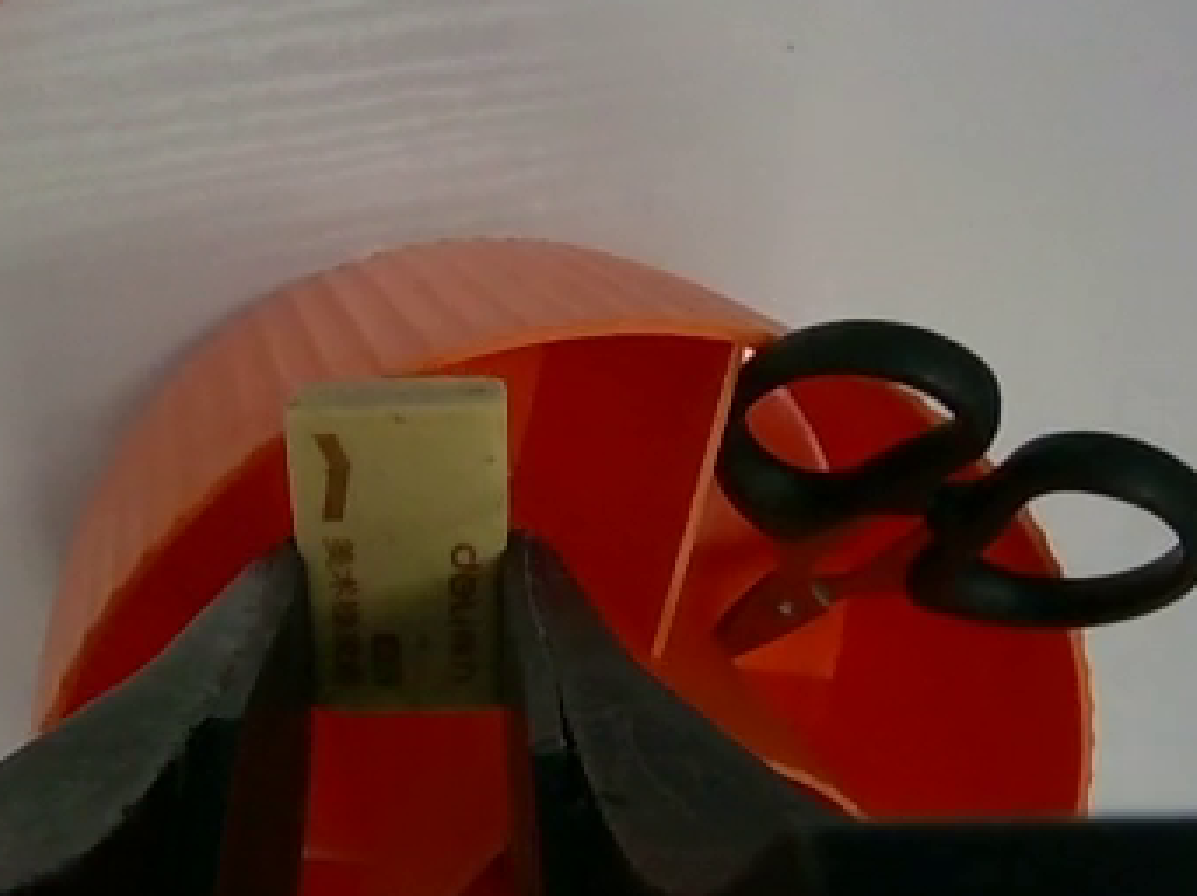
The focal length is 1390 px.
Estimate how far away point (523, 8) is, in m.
0.241
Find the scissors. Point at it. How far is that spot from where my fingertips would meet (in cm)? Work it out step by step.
Where the fingertips would meet: pixel (410, 570), depth ≈ 14.9 cm
Scissors: pixel (922, 477), depth ≈ 16.8 cm
Forward = object depth − fingertip depth = 16.8 − 14.9 = 1.9 cm
Right of the fingertips ≈ 6.2 cm
Down from the fingertips ≈ -0.9 cm
Straight-line distance = √(forward² + right² + down²) = √(1.9² + 6.2² + (-0.9)²) = 6.5 cm
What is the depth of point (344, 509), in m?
0.141
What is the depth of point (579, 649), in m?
0.109
